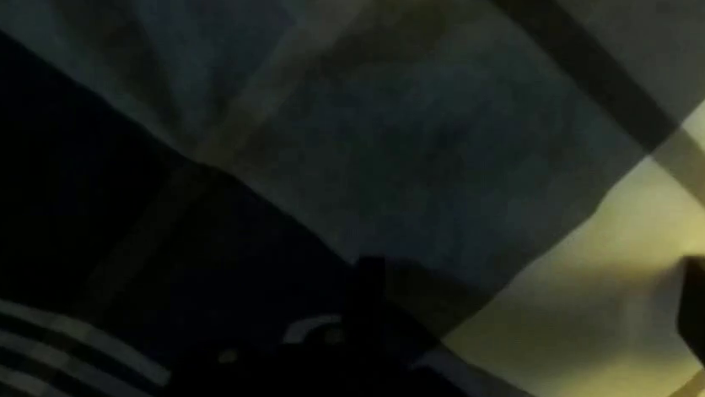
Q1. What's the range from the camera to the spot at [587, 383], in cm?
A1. approx. 19.1 cm

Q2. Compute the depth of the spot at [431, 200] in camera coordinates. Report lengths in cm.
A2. approx. 16.1 cm

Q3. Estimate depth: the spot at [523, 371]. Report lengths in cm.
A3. approx. 18.9 cm

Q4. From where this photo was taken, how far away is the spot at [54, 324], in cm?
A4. approx. 17.6 cm

